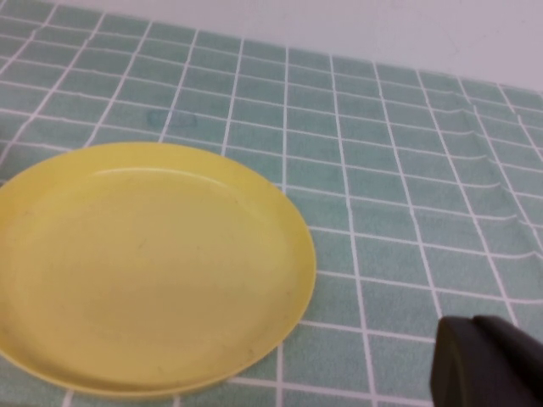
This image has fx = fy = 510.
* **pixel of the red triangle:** Red triangle not visible
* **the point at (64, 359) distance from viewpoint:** 0.245 m
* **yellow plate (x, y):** (144, 264)
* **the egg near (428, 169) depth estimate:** Not in view
